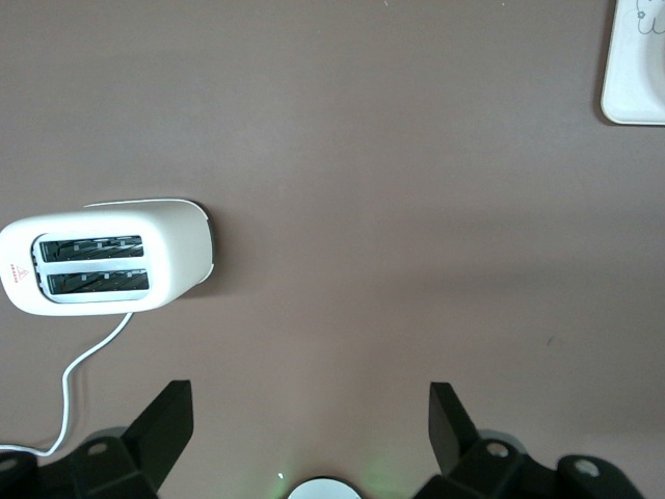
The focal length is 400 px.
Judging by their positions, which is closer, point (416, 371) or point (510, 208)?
point (510, 208)

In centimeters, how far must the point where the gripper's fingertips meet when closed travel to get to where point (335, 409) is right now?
56.5

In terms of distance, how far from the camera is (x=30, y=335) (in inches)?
26.80

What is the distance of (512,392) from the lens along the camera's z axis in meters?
0.674

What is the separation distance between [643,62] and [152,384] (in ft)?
2.983

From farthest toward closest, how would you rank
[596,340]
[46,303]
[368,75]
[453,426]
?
1. [596,340]
2. [368,75]
3. [46,303]
4. [453,426]

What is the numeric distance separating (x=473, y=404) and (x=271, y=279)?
40.1 centimetres

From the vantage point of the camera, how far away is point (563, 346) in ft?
2.150

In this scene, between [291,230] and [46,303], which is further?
[291,230]

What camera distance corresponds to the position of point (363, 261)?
0.638 metres

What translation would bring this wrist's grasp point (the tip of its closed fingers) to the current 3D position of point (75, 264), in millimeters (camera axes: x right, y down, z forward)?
(-313, -49, 331)

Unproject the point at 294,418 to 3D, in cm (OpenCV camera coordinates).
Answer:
(-7.1, 28.5, 69.7)

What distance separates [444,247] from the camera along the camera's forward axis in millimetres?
629

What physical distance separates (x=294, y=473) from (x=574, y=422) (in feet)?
1.621

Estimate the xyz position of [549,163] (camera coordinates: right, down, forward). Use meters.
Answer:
(0.319, -0.135, 0.599)

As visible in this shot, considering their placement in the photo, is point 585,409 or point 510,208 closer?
point 510,208

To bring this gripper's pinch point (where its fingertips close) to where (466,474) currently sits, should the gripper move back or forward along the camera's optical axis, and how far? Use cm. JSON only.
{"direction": "back", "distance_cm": 7.1}

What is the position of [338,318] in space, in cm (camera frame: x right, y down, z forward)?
(0.4, 10.5, 65.8)

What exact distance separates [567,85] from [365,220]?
1.151ft

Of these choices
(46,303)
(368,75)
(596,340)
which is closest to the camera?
(46,303)

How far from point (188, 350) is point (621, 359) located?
2.362 feet

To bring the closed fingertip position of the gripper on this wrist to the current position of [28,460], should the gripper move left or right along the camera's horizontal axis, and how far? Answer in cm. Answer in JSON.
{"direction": "left", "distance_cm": 6.6}

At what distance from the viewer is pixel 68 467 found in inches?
4.00

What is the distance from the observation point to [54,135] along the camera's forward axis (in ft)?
2.014

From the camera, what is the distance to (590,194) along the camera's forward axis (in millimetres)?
606

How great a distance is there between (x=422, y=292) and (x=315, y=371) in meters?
0.223

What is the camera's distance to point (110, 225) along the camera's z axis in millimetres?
477
